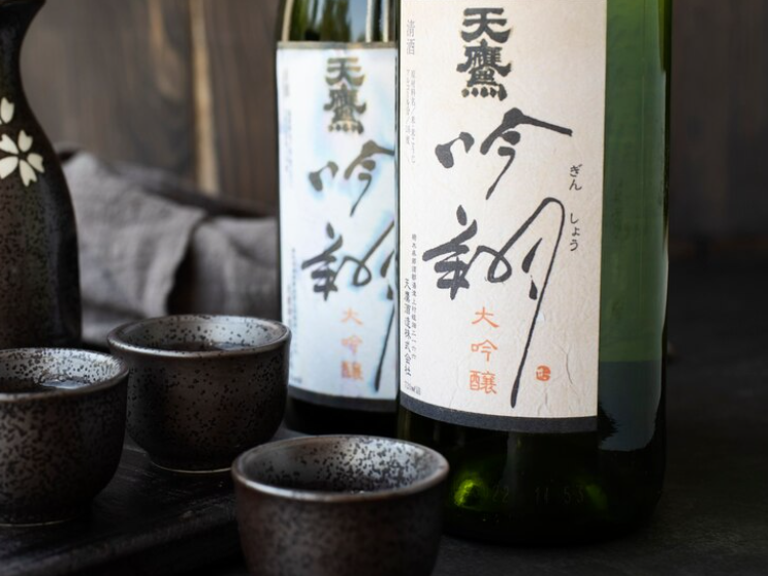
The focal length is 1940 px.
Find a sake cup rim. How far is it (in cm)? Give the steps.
Pixel: (331, 492)
Edges: (231, 470), (448, 474)
Apparent size = √((448 − 231)² + (474 − 470)²) = 217 px
True size ≈ 5.5 cm
Depth = focal length × true size ÷ apparent size = 1940 × 5.5 ÷ 217 = 49.2 cm
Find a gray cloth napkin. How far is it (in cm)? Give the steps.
Pixel: (165, 248)
Edges: (77, 221), (278, 283)
Apparent size = √((278 − 77)² + (283 − 221)²) = 210 px
True size ≈ 9.4 cm
Depth = focal length × true size ÷ apparent size = 1940 × 9.4 ÷ 210 = 86.8 cm
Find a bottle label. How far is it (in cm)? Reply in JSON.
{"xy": [503, 205], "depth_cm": 55.2}
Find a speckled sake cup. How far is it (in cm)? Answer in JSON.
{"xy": [28, 430], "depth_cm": 53.1}
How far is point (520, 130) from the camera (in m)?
0.55
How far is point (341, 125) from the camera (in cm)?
65.8
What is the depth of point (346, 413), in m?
0.67
